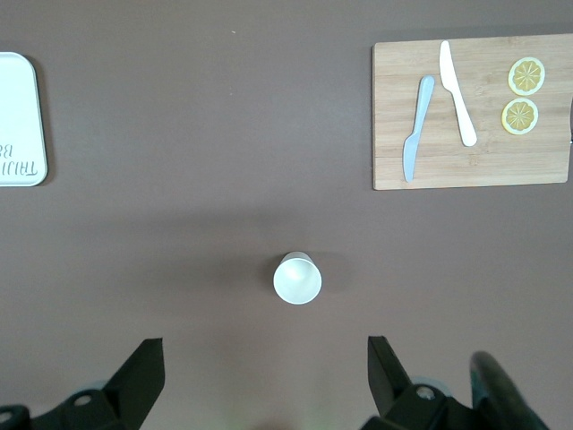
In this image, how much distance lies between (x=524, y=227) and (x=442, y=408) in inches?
25.23

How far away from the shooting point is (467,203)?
0.61 m

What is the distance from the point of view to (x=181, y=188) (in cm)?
61.0

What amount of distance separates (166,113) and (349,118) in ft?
1.03

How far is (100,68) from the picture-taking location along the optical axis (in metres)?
0.58

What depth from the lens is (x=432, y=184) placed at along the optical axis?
592 millimetres

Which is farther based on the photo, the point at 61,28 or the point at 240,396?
the point at 240,396

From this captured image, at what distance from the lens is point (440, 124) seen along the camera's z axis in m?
0.58

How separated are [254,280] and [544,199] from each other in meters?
0.54

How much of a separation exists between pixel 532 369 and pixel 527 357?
0.03 m

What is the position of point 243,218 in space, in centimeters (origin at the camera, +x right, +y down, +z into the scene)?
(-7.9, 0.3, 61.8)

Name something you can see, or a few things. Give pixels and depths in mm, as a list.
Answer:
- cup (296, 279): 574 mm

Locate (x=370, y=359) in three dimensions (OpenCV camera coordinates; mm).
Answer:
(35, 62, 148)

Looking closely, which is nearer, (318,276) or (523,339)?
(318,276)

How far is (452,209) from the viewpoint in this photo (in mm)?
610

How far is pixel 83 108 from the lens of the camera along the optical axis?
58.9cm

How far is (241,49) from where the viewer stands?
57.1 cm

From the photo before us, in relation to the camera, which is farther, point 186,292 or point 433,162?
point 186,292
